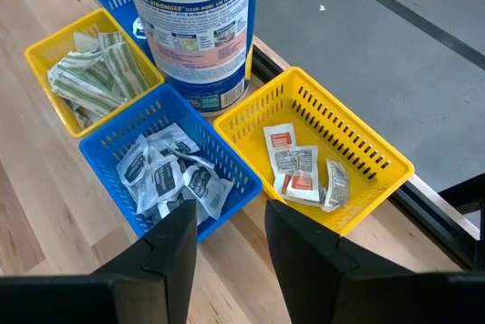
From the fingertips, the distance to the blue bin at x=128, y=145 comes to 24.5 cm.
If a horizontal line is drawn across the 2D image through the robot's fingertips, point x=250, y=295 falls below it.
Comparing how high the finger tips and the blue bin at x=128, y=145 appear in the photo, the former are lower.
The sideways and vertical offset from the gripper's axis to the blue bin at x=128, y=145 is 9.8 cm left and 4.6 cm down.
